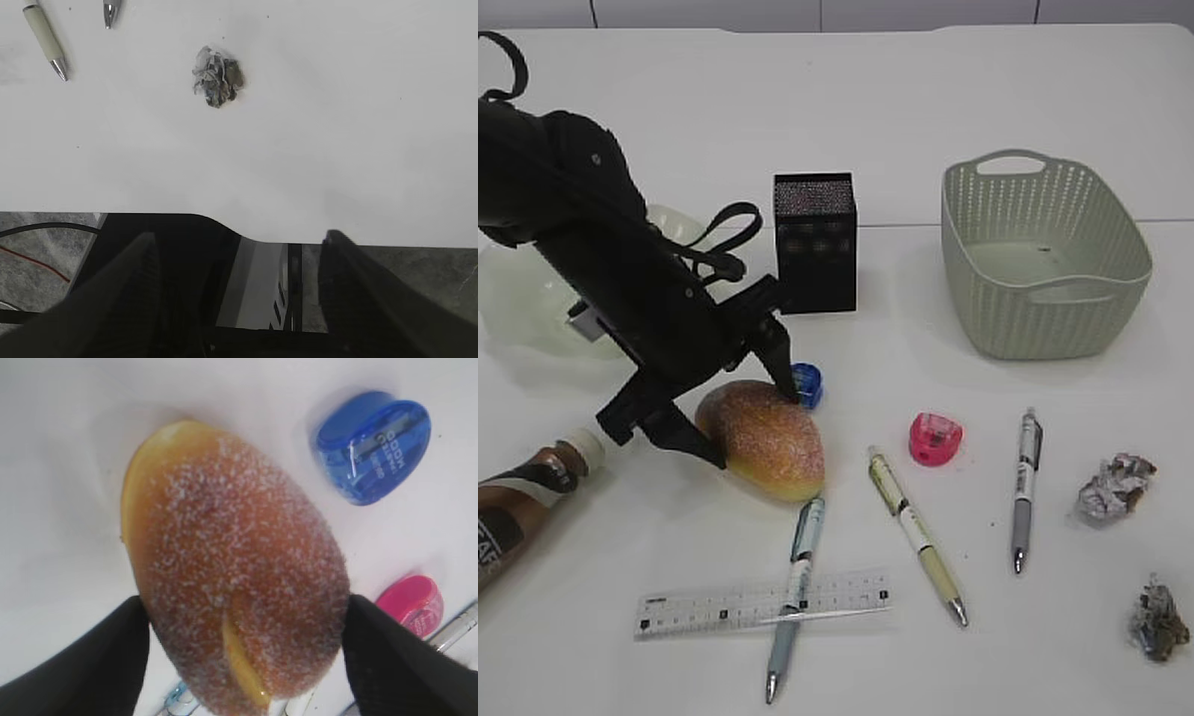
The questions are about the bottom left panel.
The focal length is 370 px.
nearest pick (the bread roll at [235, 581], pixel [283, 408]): The bread roll at [235, 581].
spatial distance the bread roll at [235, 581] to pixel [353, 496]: 8 cm.
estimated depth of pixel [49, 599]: 14 cm.
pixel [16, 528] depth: 13 cm.
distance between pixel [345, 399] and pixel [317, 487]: 4 cm.
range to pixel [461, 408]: 17 cm.
